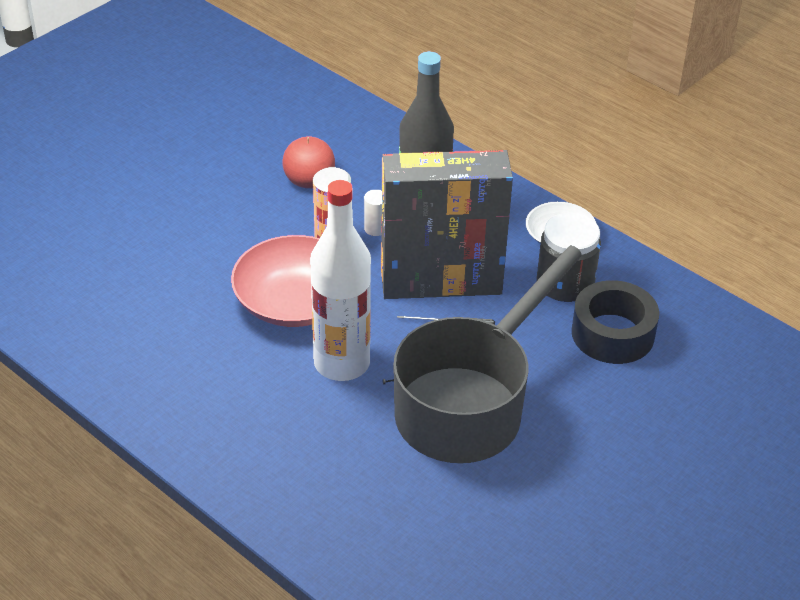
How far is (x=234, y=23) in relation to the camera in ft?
8.48

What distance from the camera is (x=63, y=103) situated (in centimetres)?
240.7

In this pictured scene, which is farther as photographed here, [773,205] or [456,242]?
[773,205]

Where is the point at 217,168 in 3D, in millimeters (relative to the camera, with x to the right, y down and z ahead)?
(-282, -203, 2294)

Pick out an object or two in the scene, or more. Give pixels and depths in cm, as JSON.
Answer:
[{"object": "cylinder", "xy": [373, 212], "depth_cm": 215.4}, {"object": "bottle", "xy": [341, 292], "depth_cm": 186.3}]

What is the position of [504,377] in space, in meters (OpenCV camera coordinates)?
(0.138, 0.102, 1.959)

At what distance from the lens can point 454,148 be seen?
7.679 ft

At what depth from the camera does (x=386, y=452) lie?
1.89m

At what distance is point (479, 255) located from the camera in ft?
6.71

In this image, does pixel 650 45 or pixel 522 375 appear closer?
pixel 522 375

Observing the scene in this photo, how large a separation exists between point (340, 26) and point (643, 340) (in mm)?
1879

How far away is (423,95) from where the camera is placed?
6.626 feet

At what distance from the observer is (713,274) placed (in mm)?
3028

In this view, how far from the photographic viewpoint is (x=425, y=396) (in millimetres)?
1952

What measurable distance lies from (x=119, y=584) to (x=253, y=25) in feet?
5.45

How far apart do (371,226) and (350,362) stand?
291 mm

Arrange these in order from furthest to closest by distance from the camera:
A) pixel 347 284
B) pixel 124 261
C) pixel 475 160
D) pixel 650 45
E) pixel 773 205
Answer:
1. pixel 650 45
2. pixel 773 205
3. pixel 124 261
4. pixel 475 160
5. pixel 347 284

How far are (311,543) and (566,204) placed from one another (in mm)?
705
